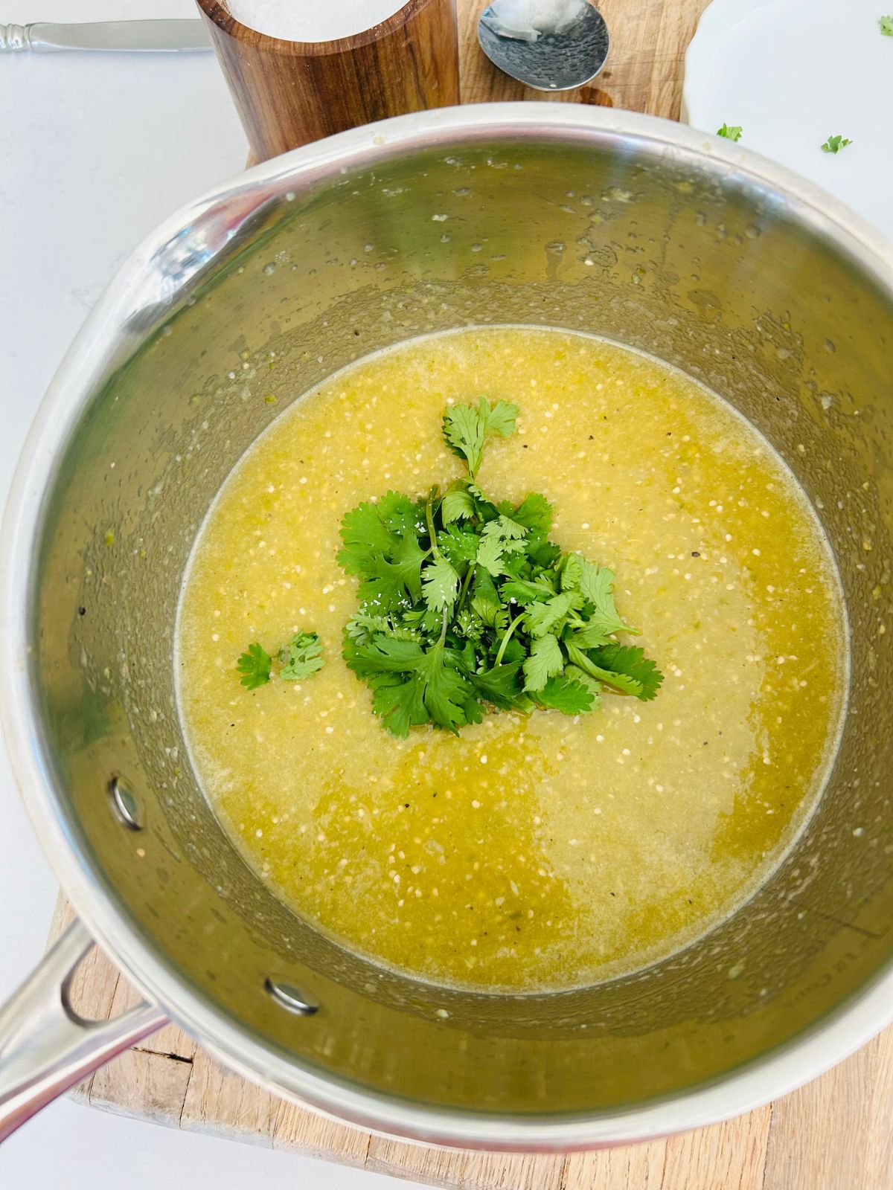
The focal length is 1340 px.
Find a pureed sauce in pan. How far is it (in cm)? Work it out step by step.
Position in the image: (539, 779)
Opposite edges: (239, 846), (801, 499)
Size in the image = √((801 - 239)² + (846 - 499)²) = 660 px
True size ≈ 18.5 cm
Depth = focal length × true size / size in the image = 1340 × 18.5 / 660 = 37.6 cm
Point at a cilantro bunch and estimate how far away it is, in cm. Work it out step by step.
Position in the image: (479, 602)
Opposite edges: (365, 503), (595, 707)
Size in the image = √((595 - 365)² + (707 - 503)²) = 307 px
True size ≈ 8.3 cm
Depth = focal length × true size / size in the image = 1340 × 8.3 / 307 = 36.2 cm
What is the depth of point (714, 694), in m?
0.372
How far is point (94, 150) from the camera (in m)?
0.498
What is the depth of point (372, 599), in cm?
36.8
